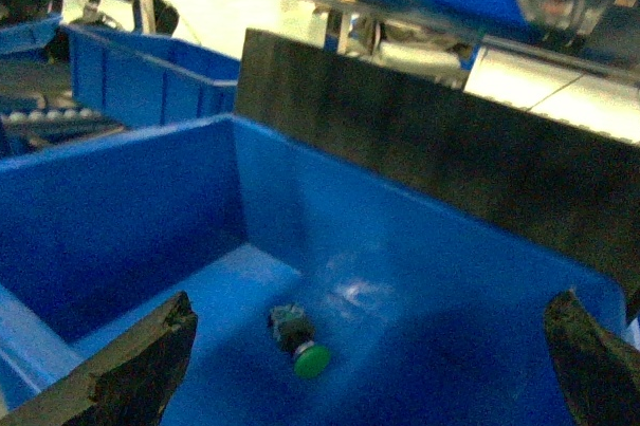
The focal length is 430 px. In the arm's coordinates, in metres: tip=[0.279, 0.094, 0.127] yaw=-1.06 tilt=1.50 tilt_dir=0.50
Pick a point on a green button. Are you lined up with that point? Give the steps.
Green button: pixel (316, 356)
Where the gripper would land if it went straight down: below the picture
Gap right in the picture ≈ 0.007 m
Gap up in the picture ≈ 0.189 m
Picture right, in the arm's axes = (cos(yaw), sin(yaw)) = (cos(-1.06), sin(-1.06)) = (0.489, -0.872)
Picture up, in the arm's axes = (-sin(yaw), cos(yaw)) = (0.872, 0.489)
Move = gap right × picture right + gap up × picture up = 0.007 × (0.489, -0.872) + 0.189 × (0.872, 0.489) = (0.168, 0.086) m
New position = tip + move = (0.279, 0.094) + (0.168, 0.086) = (0.447, 0.180) m
Distance to move = √(0.168² + 0.086²) = 0.189 m
Lined up (within 0.02 m)? 0.189 ≥ 0.02, so no
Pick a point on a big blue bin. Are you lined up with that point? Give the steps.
Big blue bin: pixel (424, 298)
Where the gripper would land if it went straight down: below the picture
Gap right in the picture ≈ 0.121 m
Gap up in the picture ≈ 0.265 m
Picture right, in the arm's axes = (cos(yaw), sin(yaw)) = (cos(-1.06), sin(-1.06)) = (0.489, -0.872)
Picture up, in the arm's axes = (-sin(yaw), cos(yaw)) = (0.872, 0.489)
Move = gap right × picture right + gap up × picture up = 0.121 × (0.489, -0.872) + 0.265 × (0.872, 0.489) = (0.290, 0.024) m
New position = tip + move = (0.279, 0.094) + (0.290, 0.024) = (0.569, 0.118) m
Distance to move = √(0.290² + 0.024²) = 0.291 m
Lined up (within 0.02 m)? 0.291 ≥ 0.02, so no
